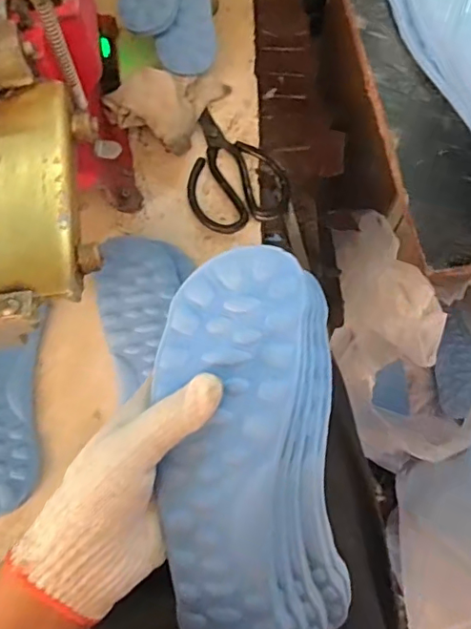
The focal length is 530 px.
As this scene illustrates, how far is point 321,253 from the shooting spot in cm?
54.3

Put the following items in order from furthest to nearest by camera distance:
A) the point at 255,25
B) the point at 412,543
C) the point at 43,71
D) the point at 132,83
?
the point at 412,543 > the point at 255,25 > the point at 132,83 > the point at 43,71

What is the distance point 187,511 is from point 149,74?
416mm

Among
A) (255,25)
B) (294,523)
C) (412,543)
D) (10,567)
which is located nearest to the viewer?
(10,567)

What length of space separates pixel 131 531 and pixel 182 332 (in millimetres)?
103

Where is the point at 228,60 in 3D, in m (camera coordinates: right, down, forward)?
(-0.008, -0.298, 0.599)

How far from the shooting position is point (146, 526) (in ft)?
0.965

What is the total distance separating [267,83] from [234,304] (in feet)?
1.338

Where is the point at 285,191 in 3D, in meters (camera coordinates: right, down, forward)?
(0.052, -0.129, 0.540)

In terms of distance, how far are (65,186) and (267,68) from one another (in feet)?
1.324

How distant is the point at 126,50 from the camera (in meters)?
0.614

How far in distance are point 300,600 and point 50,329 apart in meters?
0.315

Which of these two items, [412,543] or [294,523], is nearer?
[294,523]

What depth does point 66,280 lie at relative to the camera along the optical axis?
0.308m

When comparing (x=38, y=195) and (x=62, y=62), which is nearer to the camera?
(x=38, y=195)

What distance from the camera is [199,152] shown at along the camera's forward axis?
56.0cm

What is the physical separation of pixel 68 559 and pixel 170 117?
0.391 metres

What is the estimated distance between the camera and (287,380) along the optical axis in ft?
0.949

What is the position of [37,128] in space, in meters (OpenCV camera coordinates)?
(-0.128, -0.122, 0.344)

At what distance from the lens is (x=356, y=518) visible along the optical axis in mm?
474

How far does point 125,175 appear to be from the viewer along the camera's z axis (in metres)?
0.542

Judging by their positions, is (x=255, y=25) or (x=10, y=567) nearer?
(x=10, y=567)

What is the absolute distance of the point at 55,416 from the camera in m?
0.481
